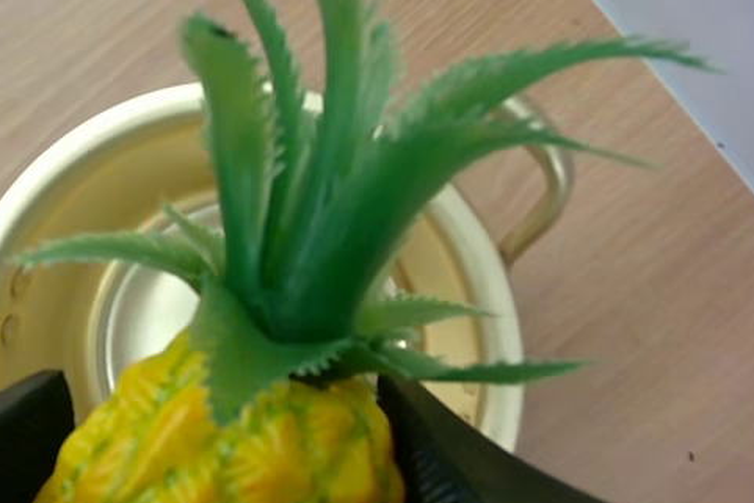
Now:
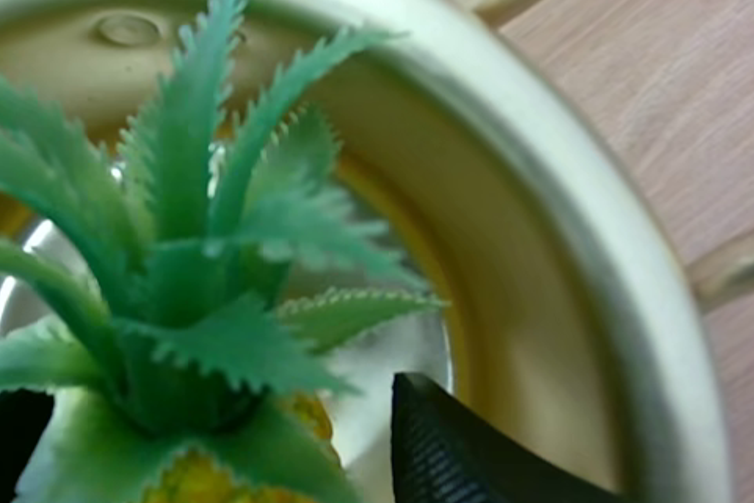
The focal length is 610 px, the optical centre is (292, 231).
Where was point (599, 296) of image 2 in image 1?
[452, 246]
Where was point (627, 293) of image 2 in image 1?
[463, 244]
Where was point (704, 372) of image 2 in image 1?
[498, 277]
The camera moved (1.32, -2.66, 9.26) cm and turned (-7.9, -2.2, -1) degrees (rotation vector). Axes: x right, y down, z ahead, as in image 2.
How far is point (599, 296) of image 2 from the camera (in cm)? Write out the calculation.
Match in image 1: (452, 246)
Lens distortion: small
Without the rotation = (452, 246) rotated by (7.9, 2.2, 1) degrees = (479, 164)
Parallax in y = 164 - 296 = -132 px
Pixels from centre = 164 - 231 = -67 px
Depth = (focal length * move down - pixels from centre * move ahead) / parallax = (610 * (-2.66) - (-67) * 9.26) / (-132) = (-1622.6 - (-620.42)) / (-132) = -1002.18 / (-132) = 7.6 cm
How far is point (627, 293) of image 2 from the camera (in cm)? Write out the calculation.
Match in image 1: (463, 244)
Lens distortion: small
Without the rotation = (463, 244) rotated by (7.9, 2.2, 1) degrees = (490, 162)
Parallax in x = 490 - 627 = -137 px
Pixels from centre = 490 - 292 = 198 px
Depth = (focal length * move right - pixels from centre * move ahead) / parallax = (610 * 1.32 - 198 * 9.26) / (-137) = (805.2 - 1833.48) / (-137) = -1028.28 / (-137) = 7.5 cm
